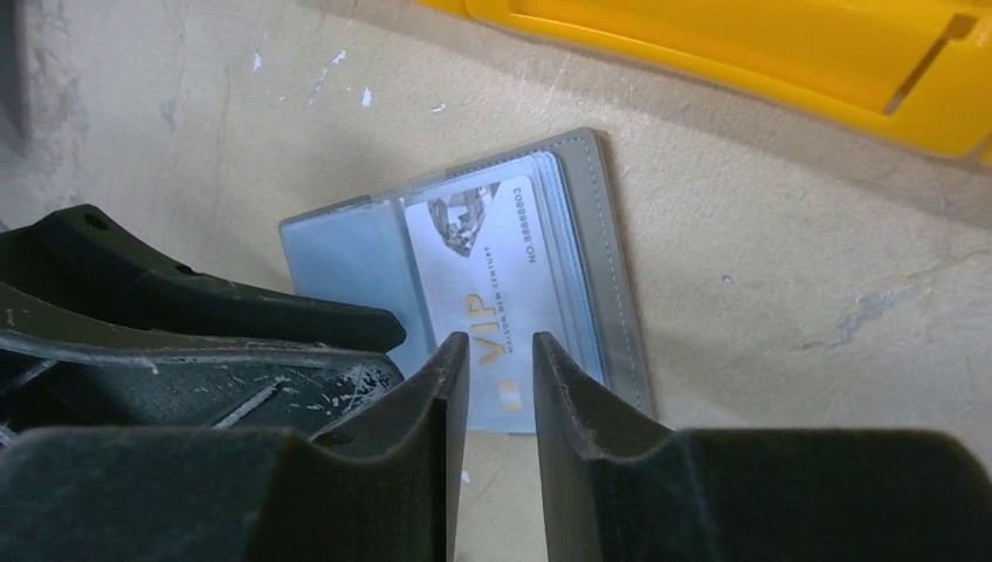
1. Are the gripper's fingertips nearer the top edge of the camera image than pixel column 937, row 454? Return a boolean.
True.
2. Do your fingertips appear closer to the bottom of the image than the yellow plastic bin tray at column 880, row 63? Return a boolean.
True.
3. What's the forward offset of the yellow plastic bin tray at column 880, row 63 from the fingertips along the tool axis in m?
0.005 m along the approach axis.
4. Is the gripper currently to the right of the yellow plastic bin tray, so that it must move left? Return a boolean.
False
